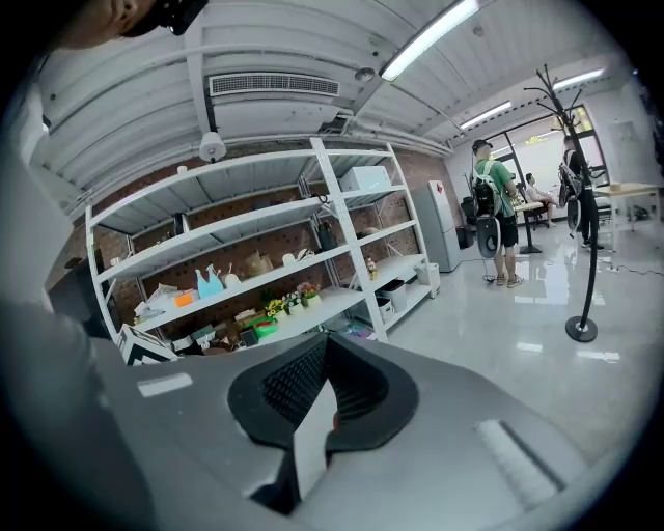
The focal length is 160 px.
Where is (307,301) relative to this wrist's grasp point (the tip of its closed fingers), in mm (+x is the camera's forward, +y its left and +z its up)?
(1232, 203, -284)

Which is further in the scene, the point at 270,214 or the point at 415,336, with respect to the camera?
the point at 415,336

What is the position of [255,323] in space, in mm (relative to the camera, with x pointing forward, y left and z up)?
(1175, 625, -497)

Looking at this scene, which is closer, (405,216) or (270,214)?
(270,214)

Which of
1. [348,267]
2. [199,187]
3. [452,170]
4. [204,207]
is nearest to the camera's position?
[199,187]

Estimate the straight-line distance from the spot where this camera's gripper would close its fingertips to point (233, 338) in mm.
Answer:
1209

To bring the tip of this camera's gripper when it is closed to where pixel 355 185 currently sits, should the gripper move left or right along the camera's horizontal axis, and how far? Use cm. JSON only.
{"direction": "right", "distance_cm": 23.0}

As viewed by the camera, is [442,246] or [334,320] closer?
[334,320]

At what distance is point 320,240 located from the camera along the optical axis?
3.961ft

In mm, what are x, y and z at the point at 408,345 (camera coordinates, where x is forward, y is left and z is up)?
(1227, -681, -743)

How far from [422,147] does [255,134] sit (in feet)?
11.388

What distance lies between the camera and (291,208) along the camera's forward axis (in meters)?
1.019

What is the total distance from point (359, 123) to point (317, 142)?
1.148 meters

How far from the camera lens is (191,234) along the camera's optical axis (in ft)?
2.436

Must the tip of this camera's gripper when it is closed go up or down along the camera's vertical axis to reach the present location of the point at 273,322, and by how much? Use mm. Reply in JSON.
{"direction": "down", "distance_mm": 407}

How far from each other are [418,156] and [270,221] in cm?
388.7

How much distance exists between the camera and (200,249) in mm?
1147

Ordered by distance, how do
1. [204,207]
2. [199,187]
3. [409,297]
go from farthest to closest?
1. [409,297]
2. [204,207]
3. [199,187]

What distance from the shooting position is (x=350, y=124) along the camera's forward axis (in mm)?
1718

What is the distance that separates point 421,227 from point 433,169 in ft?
7.631

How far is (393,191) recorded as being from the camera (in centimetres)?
166.9

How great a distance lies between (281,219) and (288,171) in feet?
1.635

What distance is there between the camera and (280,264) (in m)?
1.624

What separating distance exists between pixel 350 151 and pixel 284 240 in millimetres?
1097

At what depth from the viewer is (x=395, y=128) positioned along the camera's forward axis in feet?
8.076

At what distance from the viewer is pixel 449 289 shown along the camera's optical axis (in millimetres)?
1798

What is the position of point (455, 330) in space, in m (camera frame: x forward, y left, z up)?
(1.132, -1.113, -0.608)
